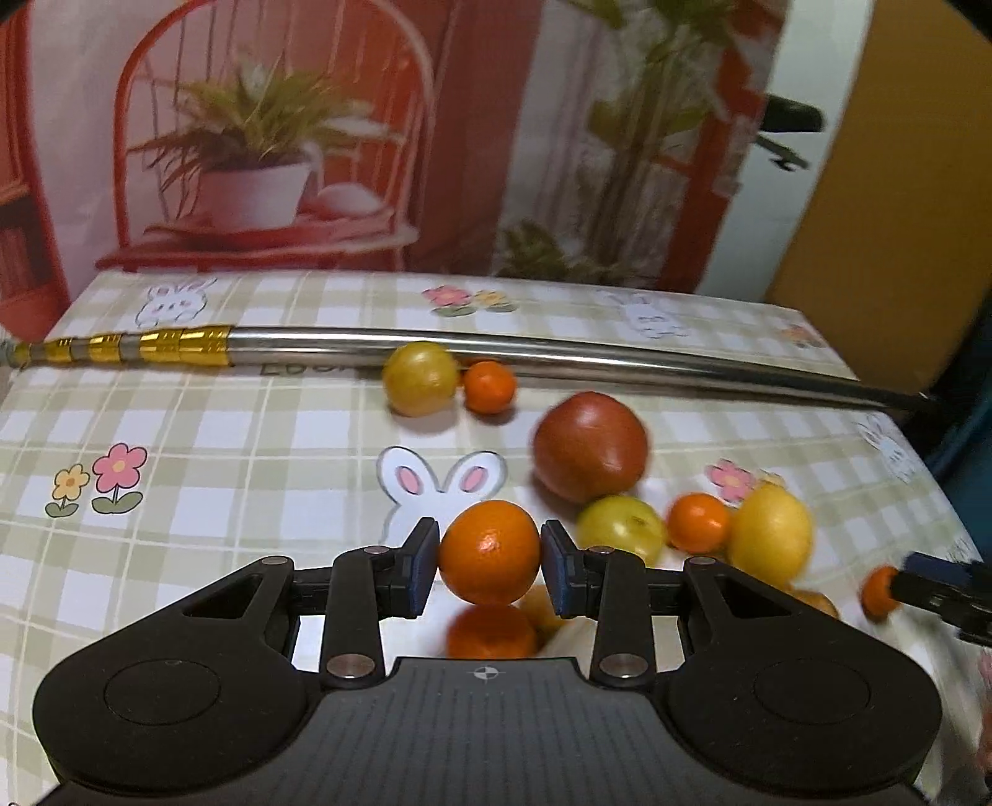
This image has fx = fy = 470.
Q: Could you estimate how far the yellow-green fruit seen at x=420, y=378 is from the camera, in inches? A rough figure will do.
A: 11 inches or so.
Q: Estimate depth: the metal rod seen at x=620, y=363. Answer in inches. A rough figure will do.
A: Looks like 13 inches.
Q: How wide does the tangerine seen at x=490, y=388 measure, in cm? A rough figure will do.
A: That'd be about 4 centimetres.
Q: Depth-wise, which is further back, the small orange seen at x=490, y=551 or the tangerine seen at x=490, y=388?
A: The tangerine sits farther back.
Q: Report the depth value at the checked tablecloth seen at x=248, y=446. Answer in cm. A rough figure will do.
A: It's roughly 26 centimetres from the lens.
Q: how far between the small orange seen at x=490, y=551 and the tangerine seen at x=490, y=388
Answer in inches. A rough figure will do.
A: roughly 7 inches
